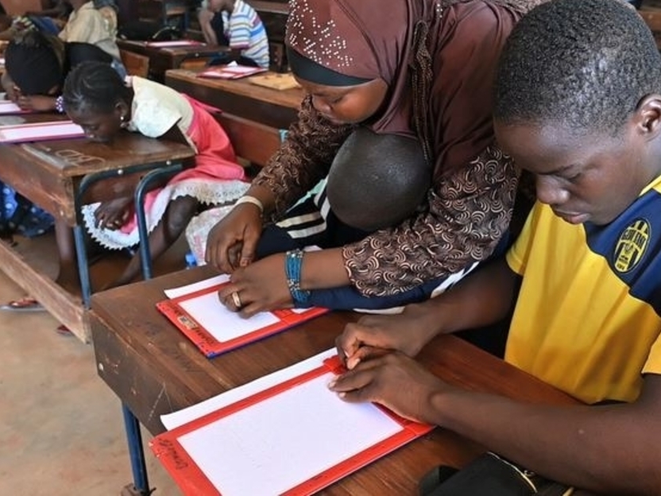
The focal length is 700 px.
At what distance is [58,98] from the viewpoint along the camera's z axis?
276 centimetres

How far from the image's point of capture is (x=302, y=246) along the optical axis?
1.30 metres

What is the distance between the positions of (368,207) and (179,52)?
12.5 ft

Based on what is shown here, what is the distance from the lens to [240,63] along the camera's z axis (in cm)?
419

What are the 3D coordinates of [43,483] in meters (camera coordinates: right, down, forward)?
(-0.77, 0.63, 1.93)

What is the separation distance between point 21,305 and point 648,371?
259cm

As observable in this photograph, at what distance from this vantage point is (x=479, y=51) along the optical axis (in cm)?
98

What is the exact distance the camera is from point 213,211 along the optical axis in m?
2.40

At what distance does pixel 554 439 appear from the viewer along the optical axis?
0.74 m

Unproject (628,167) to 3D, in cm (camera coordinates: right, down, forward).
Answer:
(35, -9, 80)

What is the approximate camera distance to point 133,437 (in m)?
1.39

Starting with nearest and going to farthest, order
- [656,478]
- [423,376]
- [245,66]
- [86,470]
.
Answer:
[656,478] → [423,376] → [86,470] → [245,66]

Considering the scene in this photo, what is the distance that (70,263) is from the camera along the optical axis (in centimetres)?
281

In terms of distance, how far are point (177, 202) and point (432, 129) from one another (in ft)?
5.34

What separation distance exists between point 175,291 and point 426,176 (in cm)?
48

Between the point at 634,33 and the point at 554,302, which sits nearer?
the point at 634,33

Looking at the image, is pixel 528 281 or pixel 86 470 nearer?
pixel 528 281

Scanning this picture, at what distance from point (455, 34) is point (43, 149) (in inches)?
66.0

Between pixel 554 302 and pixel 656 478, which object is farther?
pixel 554 302

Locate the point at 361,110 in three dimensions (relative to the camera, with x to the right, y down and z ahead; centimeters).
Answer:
(5, -20, 103)

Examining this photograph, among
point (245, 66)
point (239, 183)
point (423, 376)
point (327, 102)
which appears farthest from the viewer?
point (245, 66)

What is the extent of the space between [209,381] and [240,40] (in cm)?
398

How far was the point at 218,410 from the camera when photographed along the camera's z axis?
90cm
